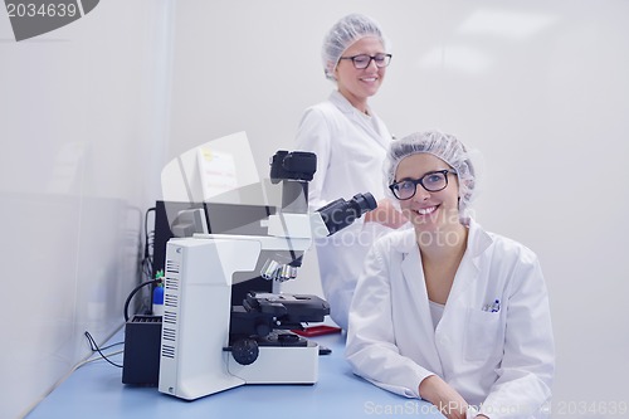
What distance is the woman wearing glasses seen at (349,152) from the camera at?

about 2323mm

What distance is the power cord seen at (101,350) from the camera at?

about 1849mm

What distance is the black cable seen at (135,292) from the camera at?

about 1838mm

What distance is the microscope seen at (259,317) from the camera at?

about 1624mm

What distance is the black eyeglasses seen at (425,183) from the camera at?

about 1902mm

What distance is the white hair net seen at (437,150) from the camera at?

about 1892mm

